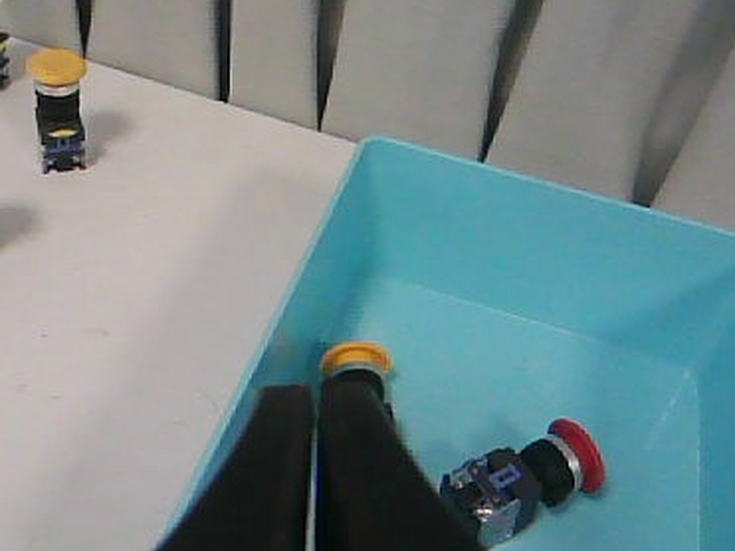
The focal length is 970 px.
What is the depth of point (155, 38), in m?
0.754
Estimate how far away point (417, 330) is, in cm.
59.7
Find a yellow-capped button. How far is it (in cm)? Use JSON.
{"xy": [54, 66], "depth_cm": 63.7}
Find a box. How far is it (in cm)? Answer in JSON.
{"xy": [529, 302], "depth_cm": 61.3}
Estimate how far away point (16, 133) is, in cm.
70.4
